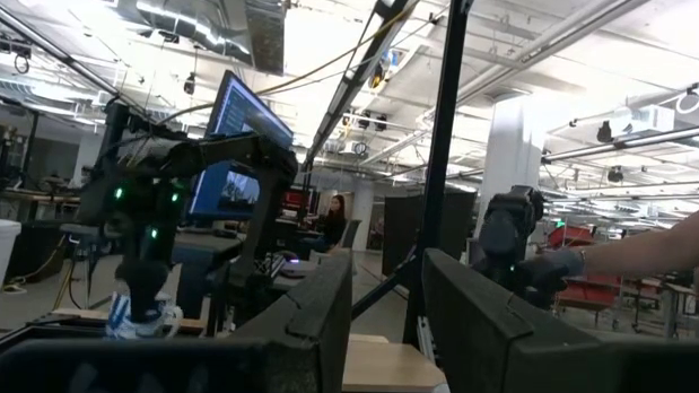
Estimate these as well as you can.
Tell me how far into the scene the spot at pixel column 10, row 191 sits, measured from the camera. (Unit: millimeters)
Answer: Around 3546 millimeters
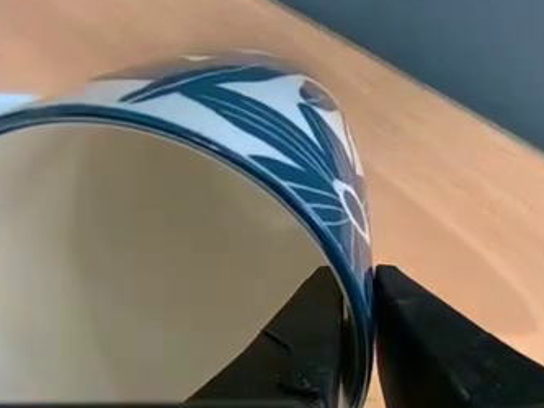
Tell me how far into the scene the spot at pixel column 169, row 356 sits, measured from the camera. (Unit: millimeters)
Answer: Around 135 millimeters
